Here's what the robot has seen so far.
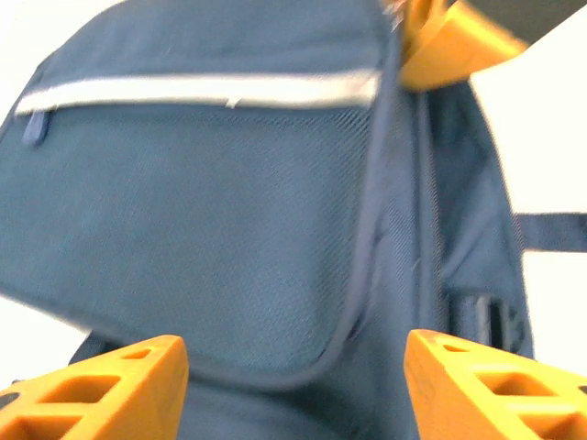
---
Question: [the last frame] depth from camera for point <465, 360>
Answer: ~2.9 in

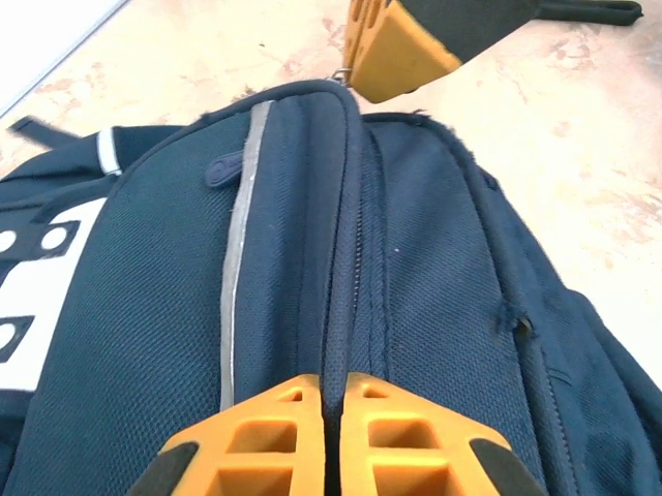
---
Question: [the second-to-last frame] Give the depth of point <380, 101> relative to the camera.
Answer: ~5.1 in

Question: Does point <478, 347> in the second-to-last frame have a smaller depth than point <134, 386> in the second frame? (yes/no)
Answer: yes

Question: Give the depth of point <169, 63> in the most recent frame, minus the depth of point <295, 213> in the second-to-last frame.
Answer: 13.5 in

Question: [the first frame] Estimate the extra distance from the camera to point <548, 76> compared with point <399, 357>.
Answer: ~3.8 in

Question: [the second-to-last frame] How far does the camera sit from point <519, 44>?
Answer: ~4.1 in

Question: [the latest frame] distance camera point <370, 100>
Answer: ~5.9 in

